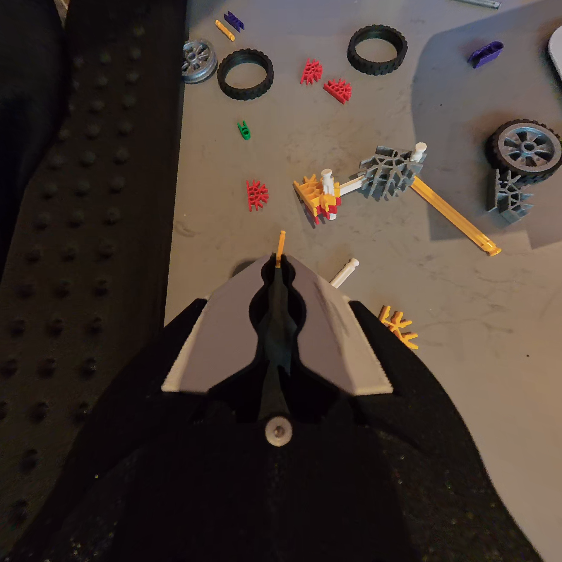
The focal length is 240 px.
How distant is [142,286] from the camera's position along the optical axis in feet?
0.46

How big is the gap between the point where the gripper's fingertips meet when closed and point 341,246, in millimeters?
40

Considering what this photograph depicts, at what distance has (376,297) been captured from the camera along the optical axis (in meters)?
0.15

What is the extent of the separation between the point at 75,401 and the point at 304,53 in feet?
0.95

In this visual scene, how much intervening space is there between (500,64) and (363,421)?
27.8 centimetres

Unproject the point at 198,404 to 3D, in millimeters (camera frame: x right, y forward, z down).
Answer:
(-21, 60, 32)

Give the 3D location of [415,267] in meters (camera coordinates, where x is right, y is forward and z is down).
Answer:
(0.085, 0.149, -0.008)

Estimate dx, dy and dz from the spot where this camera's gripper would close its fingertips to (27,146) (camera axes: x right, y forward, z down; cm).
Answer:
(-16.9, 0.4, -7.4)

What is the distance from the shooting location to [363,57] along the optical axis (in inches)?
7.50

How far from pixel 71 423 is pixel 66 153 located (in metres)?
0.17

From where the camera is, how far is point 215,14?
21.2 centimetres

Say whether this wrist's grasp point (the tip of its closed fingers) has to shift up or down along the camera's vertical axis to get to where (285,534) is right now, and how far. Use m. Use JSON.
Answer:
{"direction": "down", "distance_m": 0.056}

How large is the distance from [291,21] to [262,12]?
2.9 cm

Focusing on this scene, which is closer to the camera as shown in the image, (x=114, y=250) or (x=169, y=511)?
(x=169, y=511)

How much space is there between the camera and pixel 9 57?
0.14 meters

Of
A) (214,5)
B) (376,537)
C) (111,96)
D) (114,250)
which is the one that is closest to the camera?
(376,537)

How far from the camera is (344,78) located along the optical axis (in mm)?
187

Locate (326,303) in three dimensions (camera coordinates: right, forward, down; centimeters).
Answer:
(1.8, 9.5, 0.9)

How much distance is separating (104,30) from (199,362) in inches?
10.68

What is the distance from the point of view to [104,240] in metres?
0.14

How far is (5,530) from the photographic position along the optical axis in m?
0.11

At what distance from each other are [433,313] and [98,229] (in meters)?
0.21

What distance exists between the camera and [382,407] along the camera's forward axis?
6.0 centimetres

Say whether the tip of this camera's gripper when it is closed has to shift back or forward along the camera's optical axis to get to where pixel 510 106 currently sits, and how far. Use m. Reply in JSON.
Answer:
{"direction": "forward", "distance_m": 0.020}

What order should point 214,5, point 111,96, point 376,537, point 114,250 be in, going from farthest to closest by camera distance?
1. point 214,5
2. point 111,96
3. point 114,250
4. point 376,537

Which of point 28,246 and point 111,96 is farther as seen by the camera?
point 111,96

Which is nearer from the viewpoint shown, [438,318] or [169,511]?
[169,511]
